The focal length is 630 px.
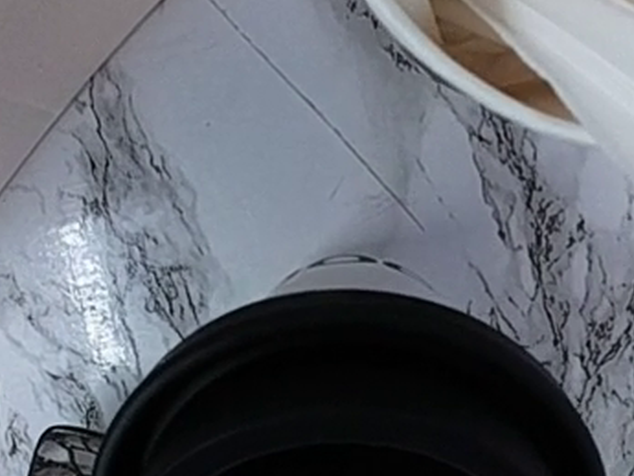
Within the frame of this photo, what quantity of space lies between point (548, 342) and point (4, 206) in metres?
0.192

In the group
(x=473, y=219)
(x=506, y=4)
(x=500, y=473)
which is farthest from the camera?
(x=473, y=219)

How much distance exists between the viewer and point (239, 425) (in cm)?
7.7

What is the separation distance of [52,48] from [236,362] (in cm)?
11.0

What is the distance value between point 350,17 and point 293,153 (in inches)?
1.80

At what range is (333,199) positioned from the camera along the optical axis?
196 millimetres

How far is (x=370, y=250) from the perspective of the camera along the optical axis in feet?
0.649

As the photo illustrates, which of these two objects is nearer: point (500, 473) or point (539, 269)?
point (500, 473)

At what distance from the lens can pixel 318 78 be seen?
19.0 centimetres

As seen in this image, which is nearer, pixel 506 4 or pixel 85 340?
pixel 506 4

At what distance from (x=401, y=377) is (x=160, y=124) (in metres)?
0.139

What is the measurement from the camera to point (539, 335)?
0.198 m

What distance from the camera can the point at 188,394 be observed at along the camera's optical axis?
89 millimetres

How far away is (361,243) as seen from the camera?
198mm

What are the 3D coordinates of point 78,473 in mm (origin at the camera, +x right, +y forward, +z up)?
(-82, 197, -80)

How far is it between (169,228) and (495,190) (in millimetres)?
104

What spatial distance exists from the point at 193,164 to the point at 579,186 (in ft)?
0.402

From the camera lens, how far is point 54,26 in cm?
14.4

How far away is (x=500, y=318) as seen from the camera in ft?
0.651

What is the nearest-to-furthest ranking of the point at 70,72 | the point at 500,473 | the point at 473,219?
the point at 500,473, the point at 70,72, the point at 473,219

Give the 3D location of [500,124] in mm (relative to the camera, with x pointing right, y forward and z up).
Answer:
(57, 188, 35)

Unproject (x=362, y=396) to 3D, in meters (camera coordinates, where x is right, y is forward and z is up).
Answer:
(0.006, 0.079, -0.020)
